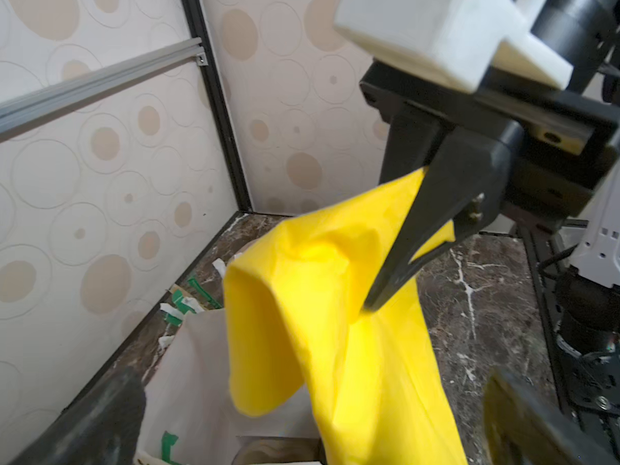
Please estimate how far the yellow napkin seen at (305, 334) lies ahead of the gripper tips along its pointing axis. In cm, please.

1.7 cm

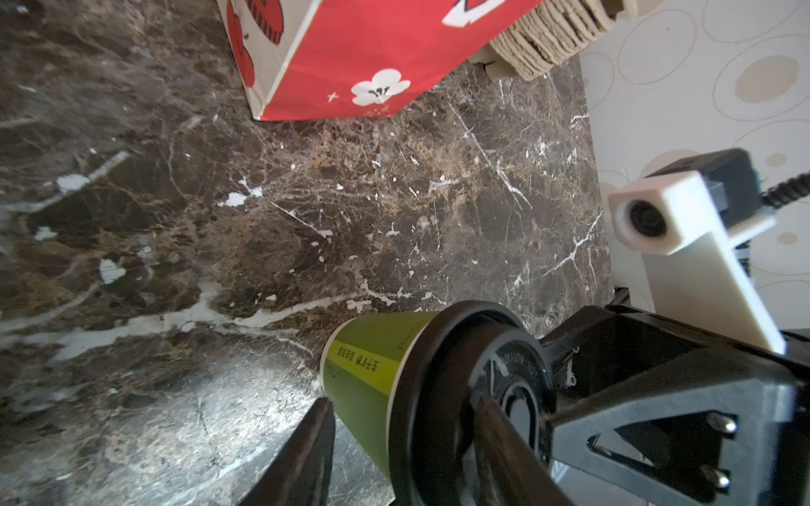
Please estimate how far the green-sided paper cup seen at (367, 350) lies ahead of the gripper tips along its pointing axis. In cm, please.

4.3 cm

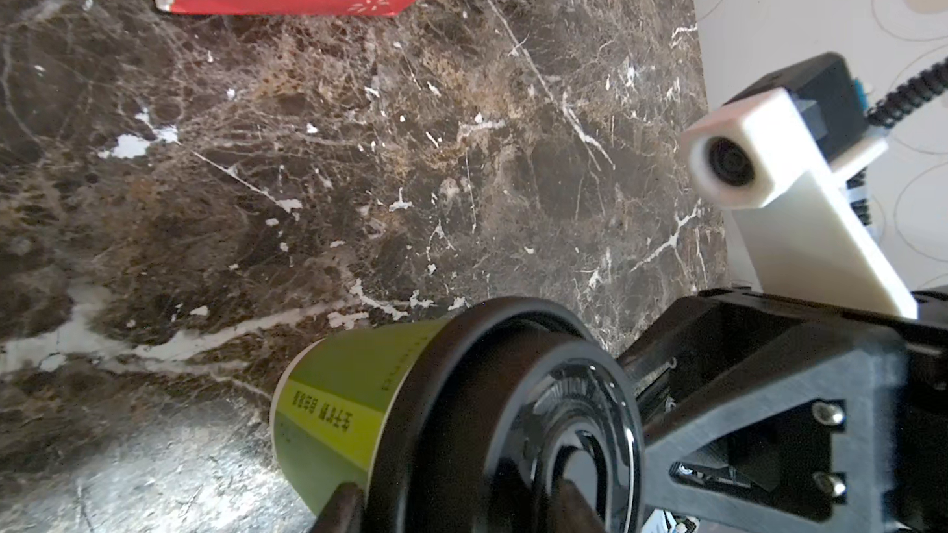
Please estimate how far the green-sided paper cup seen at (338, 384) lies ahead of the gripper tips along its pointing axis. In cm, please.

3.8 cm

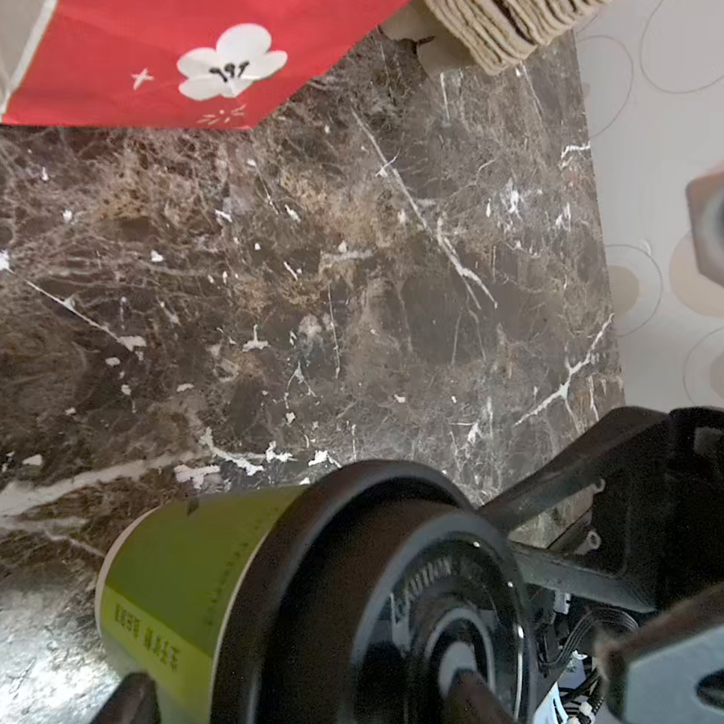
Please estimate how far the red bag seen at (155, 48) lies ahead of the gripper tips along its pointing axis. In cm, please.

10.6 cm

